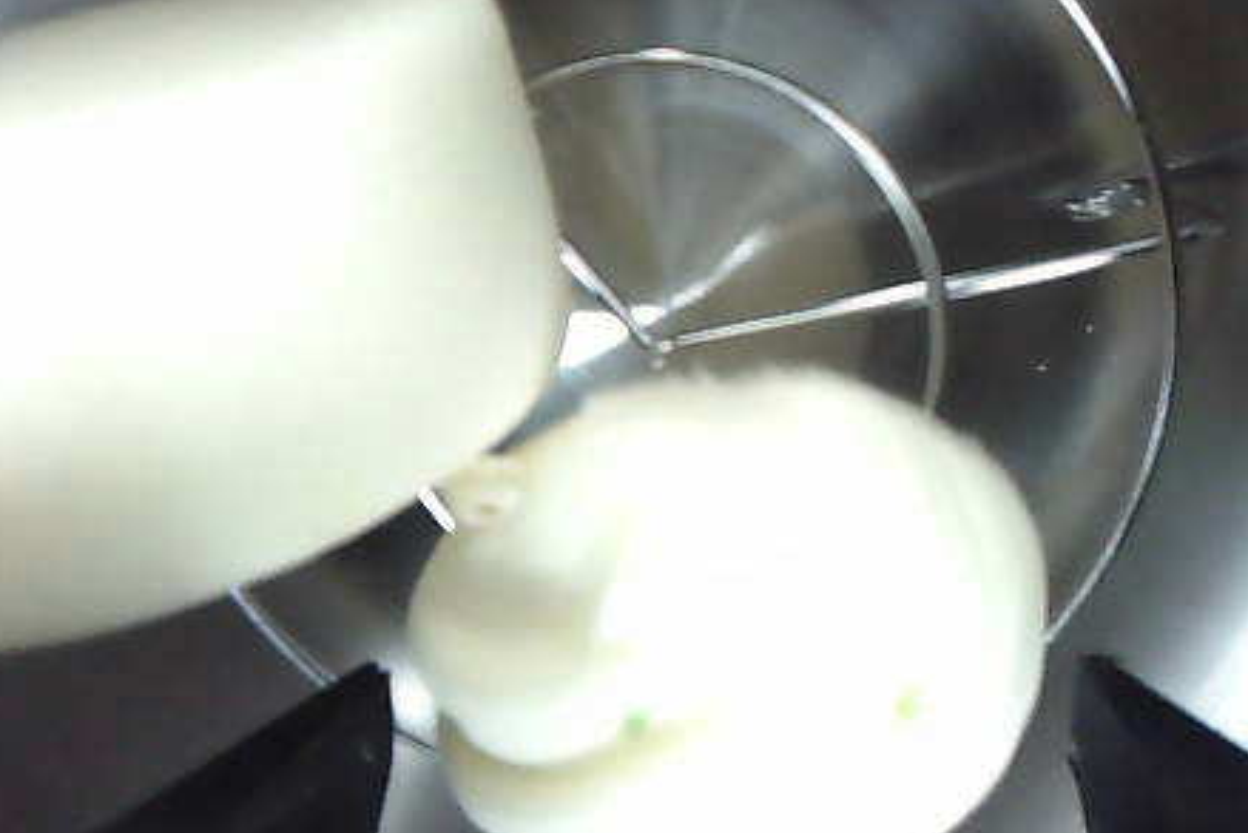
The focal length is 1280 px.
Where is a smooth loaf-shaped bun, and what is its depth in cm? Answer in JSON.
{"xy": [143, 345], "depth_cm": 8.7}
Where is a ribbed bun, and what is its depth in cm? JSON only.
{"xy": [737, 626], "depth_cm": 11.3}
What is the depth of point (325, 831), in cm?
10.6
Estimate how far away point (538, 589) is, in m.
0.114
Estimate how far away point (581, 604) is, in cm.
11.3
